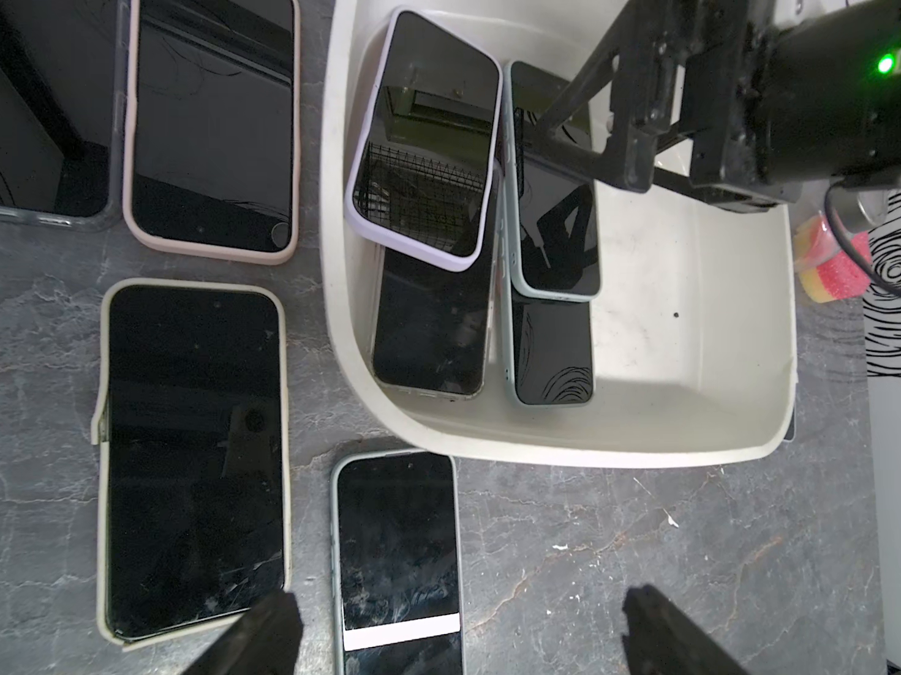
Could you estimate how far the phone seen at (395, 503) is from the camera? Reply in plain English.

Measured from the camera, the phone seen at (395, 503) is 23.8 cm away.

To grab the phone seen at (395, 503), do I steer left or right? Reply in plain English.

Relative to my fingers, the phone seen at (395, 503) is on my left.

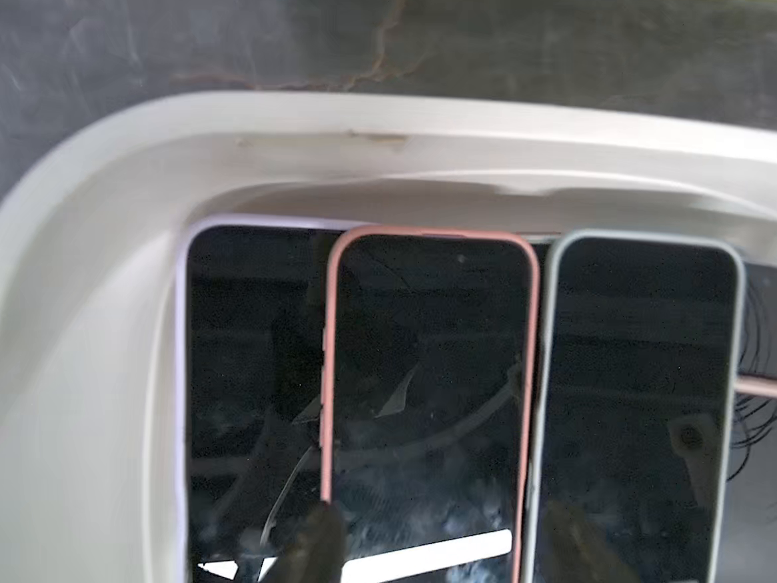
Could you estimate how far the pink-cased phone seen at (355, 234) is from the camera? Reply in plain English.

Measured from the camera, the pink-cased phone seen at (355, 234) is 15.2 cm away.

To grab the pink-cased phone seen at (355, 234), do I steer left or right? Reply in plain English.

Relative to my fingers, the pink-cased phone seen at (355, 234) is on my left.

